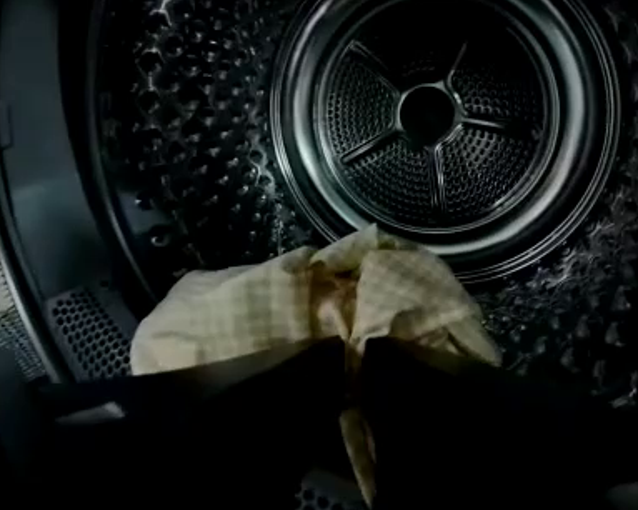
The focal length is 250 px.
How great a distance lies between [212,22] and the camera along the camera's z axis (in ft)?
0.751

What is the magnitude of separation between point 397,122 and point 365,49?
13.2 centimetres

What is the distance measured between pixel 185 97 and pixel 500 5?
0.453m

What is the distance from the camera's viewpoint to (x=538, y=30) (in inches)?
7.06

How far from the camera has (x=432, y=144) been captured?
0.343 m

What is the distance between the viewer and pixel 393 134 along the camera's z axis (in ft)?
1.188

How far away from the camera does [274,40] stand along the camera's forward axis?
1.021ft

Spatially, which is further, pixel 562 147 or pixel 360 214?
pixel 360 214

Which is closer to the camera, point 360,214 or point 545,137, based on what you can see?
point 545,137

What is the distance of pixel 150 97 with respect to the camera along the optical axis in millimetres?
227

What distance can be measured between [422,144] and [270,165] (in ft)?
0.834

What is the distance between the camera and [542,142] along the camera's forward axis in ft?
0.840

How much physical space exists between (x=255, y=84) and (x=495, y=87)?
371 mm

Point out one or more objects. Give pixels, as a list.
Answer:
- yellow checked cloth [314, 307]

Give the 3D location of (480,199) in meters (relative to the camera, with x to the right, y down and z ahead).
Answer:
(0.252, -0.082, 0.337)

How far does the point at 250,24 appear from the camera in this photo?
0.266 metres

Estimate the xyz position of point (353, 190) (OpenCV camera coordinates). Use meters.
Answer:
(0.060, -0.112, 0.427)

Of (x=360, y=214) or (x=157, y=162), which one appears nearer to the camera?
(x=157, y=162)
